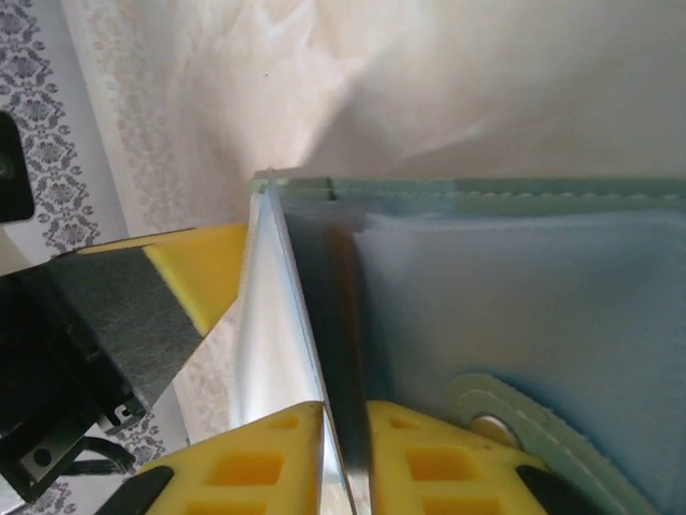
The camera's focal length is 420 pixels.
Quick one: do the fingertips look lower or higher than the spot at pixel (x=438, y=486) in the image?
Higher
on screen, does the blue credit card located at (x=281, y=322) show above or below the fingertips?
Above
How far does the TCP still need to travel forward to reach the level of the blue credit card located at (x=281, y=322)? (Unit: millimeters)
51 millimeters
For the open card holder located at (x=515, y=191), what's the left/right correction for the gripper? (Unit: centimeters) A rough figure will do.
3 centimeters right
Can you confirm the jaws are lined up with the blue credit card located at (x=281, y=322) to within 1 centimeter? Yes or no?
No
